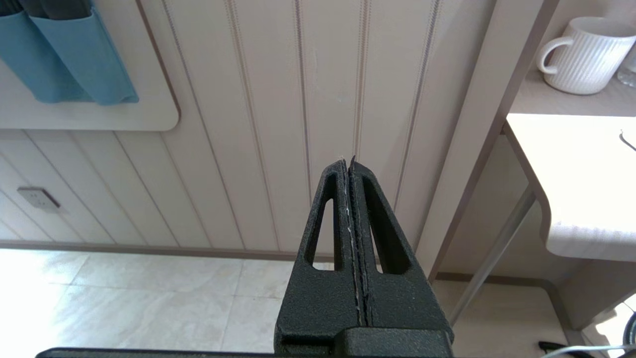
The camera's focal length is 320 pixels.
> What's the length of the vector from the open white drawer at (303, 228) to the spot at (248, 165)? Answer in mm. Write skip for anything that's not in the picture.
skip
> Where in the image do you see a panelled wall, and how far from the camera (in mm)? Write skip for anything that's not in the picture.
(278, 125), 721 mm
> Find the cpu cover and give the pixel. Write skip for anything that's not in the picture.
skip
